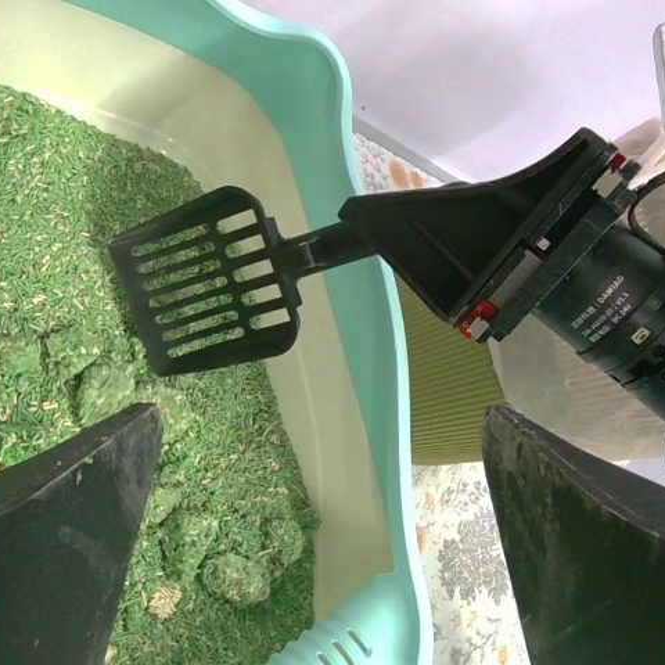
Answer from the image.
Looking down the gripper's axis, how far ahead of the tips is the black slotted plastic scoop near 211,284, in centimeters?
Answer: Roughly 17.3 cm ahead of the tips.
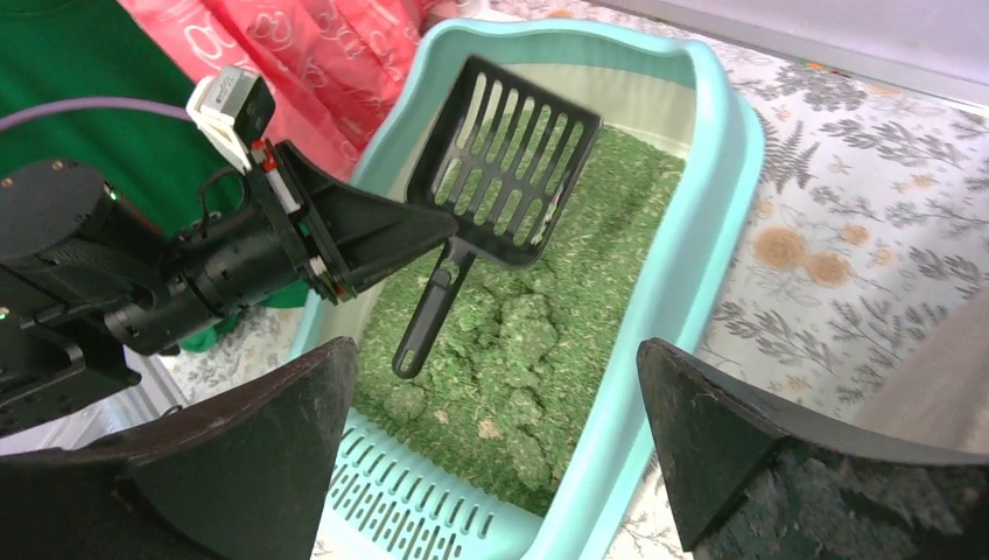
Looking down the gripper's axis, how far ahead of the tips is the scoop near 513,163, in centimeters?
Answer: Roughly 19.2 cm ahead of the tips.
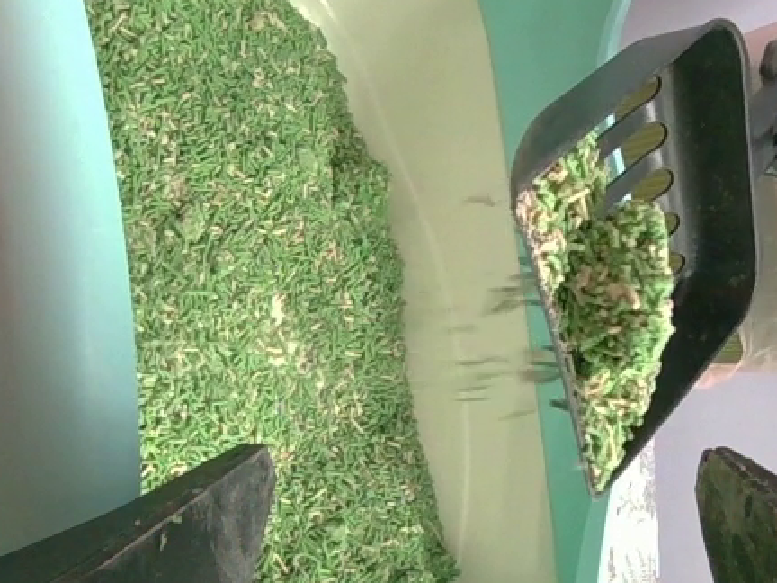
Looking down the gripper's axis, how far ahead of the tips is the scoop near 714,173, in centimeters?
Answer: Roughly 12.0 cm ahead of the tips.
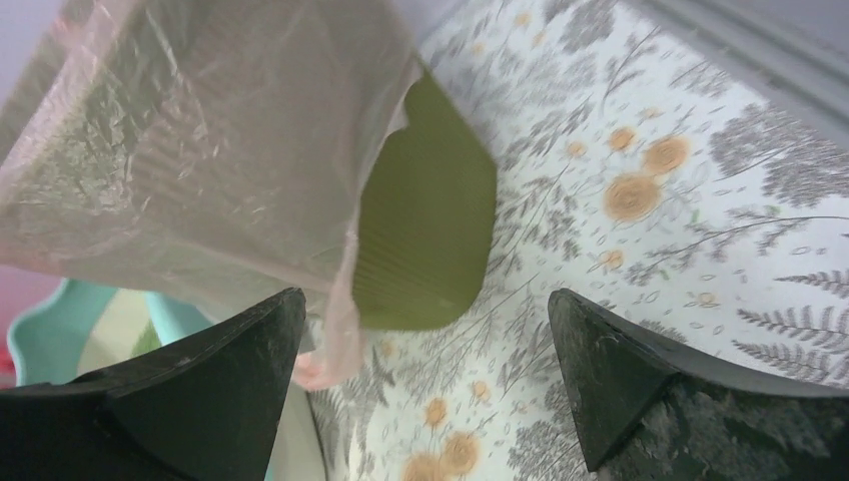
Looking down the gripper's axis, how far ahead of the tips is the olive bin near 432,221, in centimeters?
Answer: Roughly 13.3 cm ahead of the tips.
